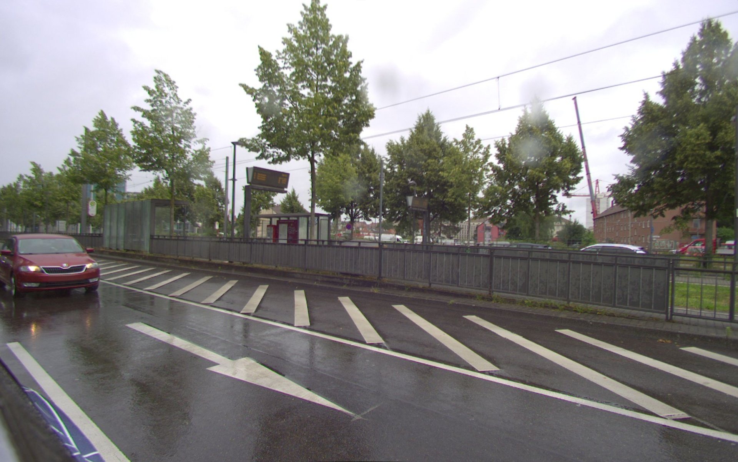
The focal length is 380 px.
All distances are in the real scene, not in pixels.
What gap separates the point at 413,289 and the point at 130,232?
59.4 feet

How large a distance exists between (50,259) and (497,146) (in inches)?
1100

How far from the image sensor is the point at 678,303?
5789 millimetres

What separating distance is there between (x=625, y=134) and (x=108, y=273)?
102 ft

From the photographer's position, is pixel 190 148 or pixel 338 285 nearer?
pixel 338 285

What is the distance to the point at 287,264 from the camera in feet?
39.5

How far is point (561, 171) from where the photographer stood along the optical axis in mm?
27400

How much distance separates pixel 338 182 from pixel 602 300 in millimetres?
20850

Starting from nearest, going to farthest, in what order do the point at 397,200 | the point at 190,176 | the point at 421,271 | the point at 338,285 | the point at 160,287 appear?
1. the point at 421,271
2. the point at 338,285
3. the point at 160,287
4. the point at 190,176
5. the point at 397,200

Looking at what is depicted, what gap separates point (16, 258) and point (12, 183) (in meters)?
47.3

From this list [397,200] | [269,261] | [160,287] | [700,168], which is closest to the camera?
[160,287]

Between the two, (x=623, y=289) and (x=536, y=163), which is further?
(x=536, y=163)

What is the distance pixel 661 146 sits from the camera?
2359 centimetres

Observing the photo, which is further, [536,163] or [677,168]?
[536,163]

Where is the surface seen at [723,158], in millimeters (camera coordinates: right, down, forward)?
(20410, -3931, 21715)

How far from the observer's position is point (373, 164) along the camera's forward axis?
40.9 meters

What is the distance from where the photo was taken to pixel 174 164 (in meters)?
17.5

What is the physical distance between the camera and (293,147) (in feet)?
35.4

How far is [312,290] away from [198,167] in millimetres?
11321

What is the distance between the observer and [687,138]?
834 inches

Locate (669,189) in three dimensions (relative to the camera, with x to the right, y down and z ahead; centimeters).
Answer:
(1932, -245, 2419)

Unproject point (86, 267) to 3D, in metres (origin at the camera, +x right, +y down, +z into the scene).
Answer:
(-7.26, 0.96, 10.05)

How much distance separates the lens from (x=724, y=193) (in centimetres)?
2337
